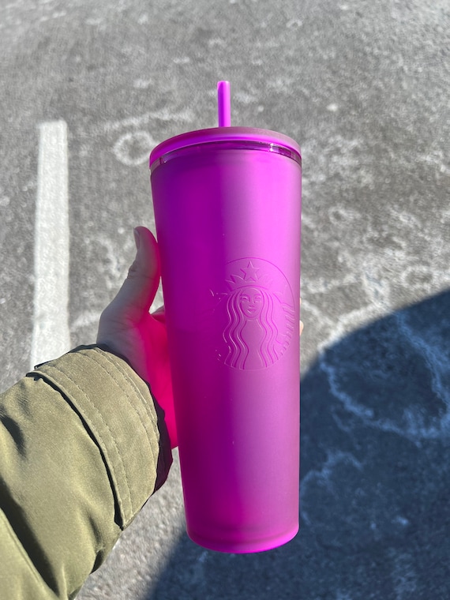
the matte pink tumbler at (232,325) size along longest axis = 29.4 cm
estimated depth of the pink straw at (224,103) = 48.3 cm
the matte pink tumbler at (232,325) width = 8.2 cm
grip width for the pink straw at (224,103) = 0.8 cm
length estimate for the tumbler lid at (226,136) = 8.6 cm
